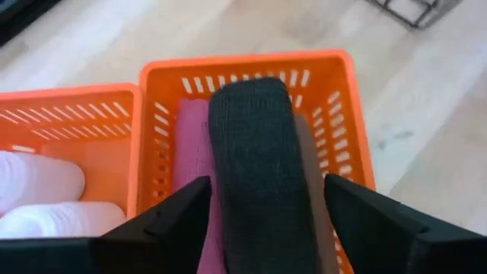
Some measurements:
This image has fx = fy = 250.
Must the jaws be moved left so they line up with the orange tray at (335, 114)?
No.
From where this photo was taken, how far away is the orange tray at (335, 114)? Use a full sentence.
The depth of the orange tray at (335, 114) is 13.7 centimeters.
How far vertically does the orange tray at (335, 114) sit from the gripper's forward line, in the gripper's own frame? Use a full sentence.
Seen from the wrist camera, the orange tray at (335, 114) sits off the gripper axis vertically, at 2.2 centimeters up.
